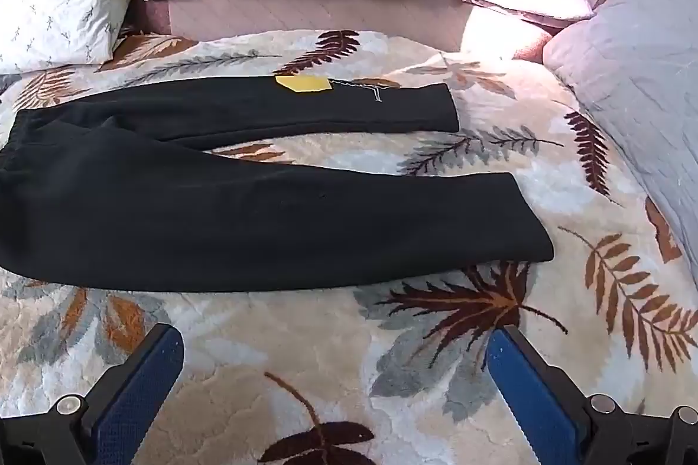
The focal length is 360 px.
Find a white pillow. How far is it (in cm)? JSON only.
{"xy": [59, 26], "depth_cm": 39.1}
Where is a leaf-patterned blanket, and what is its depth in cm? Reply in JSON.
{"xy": [329, 432], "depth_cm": 16.5}
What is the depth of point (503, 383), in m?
0.096
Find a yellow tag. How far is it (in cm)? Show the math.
Pixel: (296, 83)
Opposite edges: (279, 83), (330, 83)
Apparent size = 330 − 279 = 51 px
Physical size ≈ 5.9 cm
Depth = focal length × physical size / apparent size = 360 × 5.9 / 51 = 41.6 cm
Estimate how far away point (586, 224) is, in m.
0.282
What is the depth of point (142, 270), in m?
0.217
